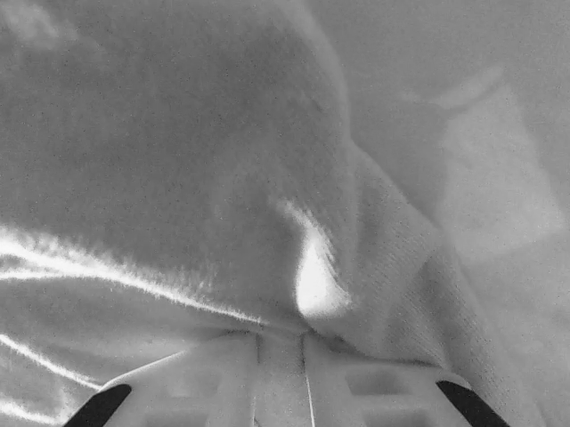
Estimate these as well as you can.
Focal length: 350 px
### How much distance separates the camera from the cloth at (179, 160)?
0.070 metres

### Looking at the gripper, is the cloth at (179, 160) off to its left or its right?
left

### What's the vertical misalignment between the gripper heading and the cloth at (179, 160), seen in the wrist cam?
up 0.051 metres

